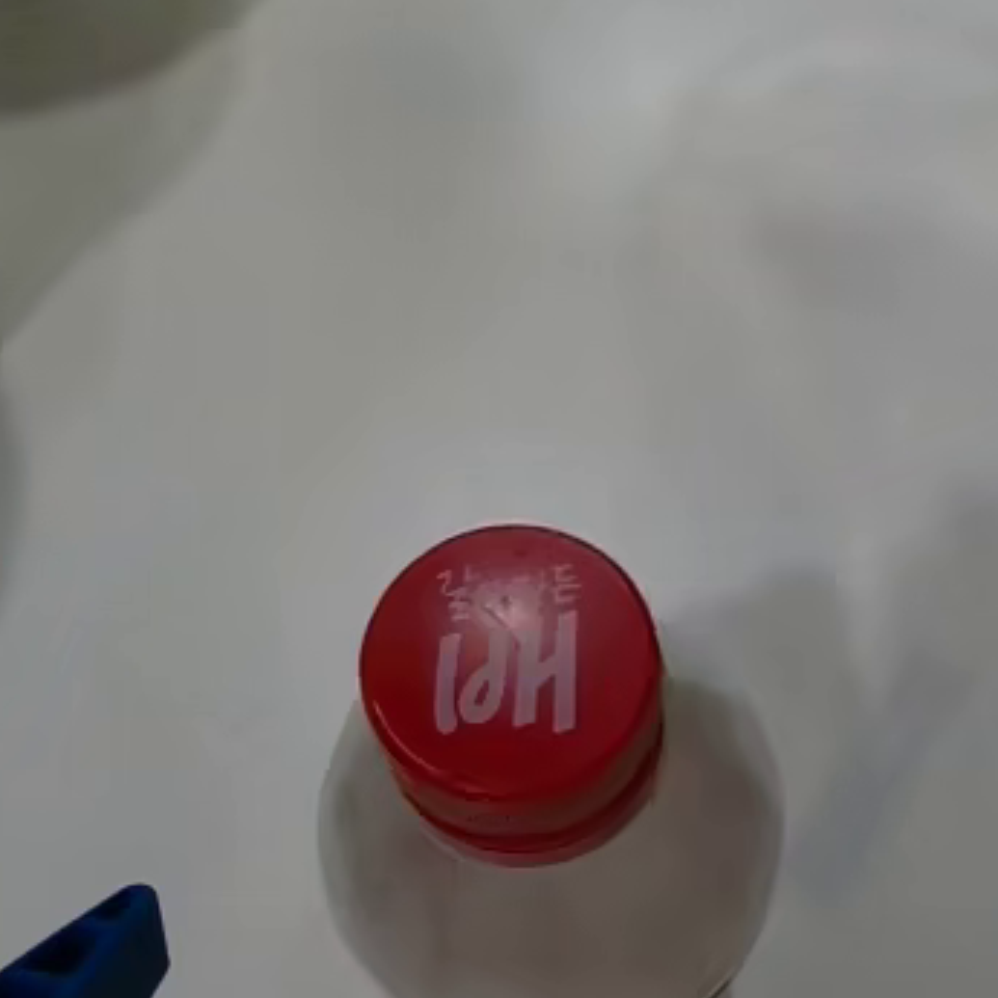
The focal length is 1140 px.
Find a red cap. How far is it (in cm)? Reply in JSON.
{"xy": [504, 689], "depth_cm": 11.0}
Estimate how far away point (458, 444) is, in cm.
37.2
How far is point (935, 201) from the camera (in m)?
0.411
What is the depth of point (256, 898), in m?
0.310
